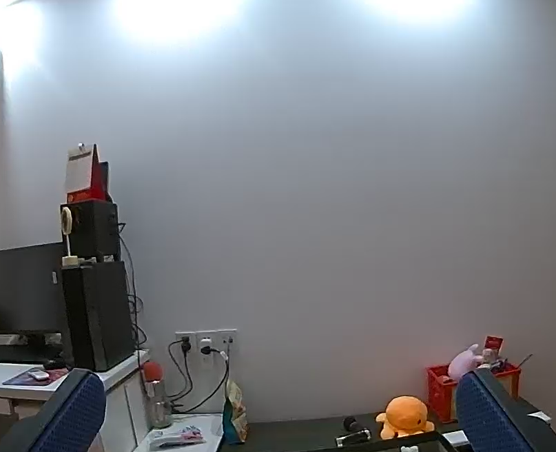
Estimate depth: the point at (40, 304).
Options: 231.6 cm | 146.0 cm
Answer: 146.0 cm
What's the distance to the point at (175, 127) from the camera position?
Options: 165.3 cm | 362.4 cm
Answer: 165.3 cm
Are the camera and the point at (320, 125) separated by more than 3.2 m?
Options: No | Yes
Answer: No
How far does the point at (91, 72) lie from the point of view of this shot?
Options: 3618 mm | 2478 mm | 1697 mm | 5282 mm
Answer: 1697 mm
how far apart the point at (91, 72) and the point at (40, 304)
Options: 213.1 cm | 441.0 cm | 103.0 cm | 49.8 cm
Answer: 103.0 cm
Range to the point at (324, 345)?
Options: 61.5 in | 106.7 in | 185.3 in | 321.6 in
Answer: 61.5 in
